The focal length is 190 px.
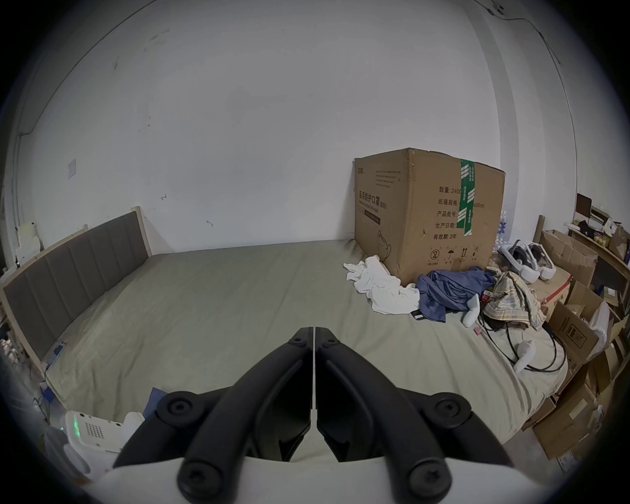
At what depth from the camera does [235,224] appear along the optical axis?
44.55 inches

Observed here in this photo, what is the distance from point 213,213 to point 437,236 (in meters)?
1.196

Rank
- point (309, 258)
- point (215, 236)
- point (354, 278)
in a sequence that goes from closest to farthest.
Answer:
point (354, 278)
point (309, 258)
point (215, 236)

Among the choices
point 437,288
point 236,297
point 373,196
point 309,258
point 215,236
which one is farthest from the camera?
point 215,236

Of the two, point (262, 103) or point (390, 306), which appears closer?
point (390, 306)

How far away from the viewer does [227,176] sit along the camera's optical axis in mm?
1015

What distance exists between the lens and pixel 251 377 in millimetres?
62

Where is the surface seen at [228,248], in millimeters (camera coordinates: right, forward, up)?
(-551, 1139, 23)

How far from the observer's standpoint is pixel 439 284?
596 mm

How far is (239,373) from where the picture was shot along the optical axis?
1.214 feet

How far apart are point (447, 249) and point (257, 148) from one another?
3.527 feet

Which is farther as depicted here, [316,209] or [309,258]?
[316,209]

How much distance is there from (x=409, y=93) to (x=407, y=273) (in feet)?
3.824

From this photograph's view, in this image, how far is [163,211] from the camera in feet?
3.400

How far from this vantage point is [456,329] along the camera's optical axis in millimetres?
439

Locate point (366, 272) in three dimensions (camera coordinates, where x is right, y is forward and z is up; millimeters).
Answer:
(199, 723, -81)

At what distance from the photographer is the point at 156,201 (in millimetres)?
1001

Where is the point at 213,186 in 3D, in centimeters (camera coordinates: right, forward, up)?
(-62.2, 102.7, 39.8)

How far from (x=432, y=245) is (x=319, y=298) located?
44.4 centimetres

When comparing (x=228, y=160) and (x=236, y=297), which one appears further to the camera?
(x=228, y=160)

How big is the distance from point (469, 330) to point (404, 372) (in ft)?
0.896

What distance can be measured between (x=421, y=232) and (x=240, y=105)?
45.19 inches

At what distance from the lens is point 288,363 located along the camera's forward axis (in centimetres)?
7.3
